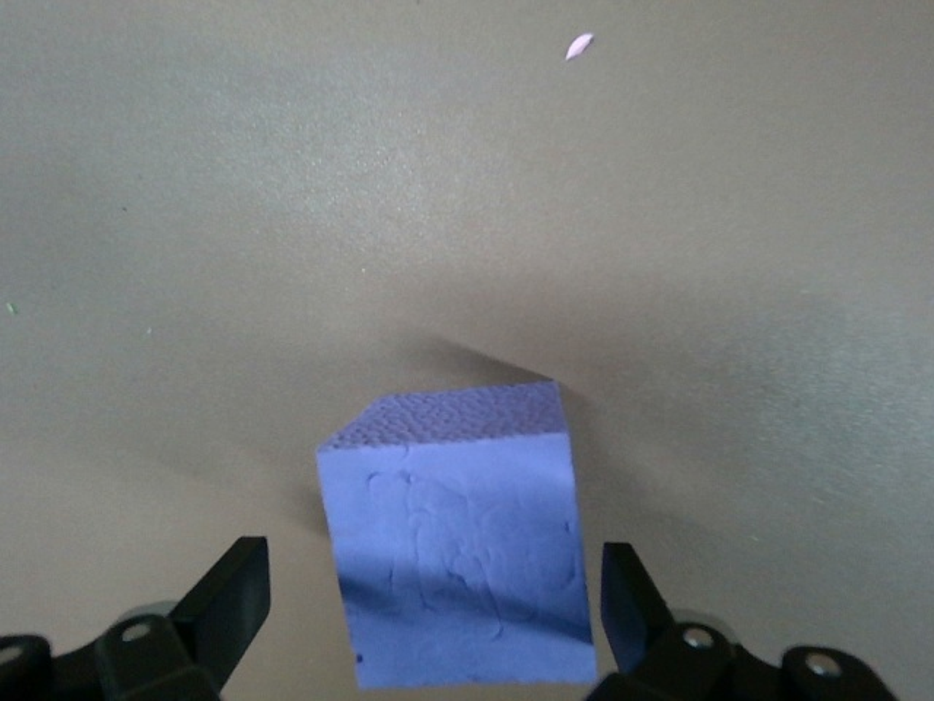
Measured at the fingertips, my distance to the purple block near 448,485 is 48mm.
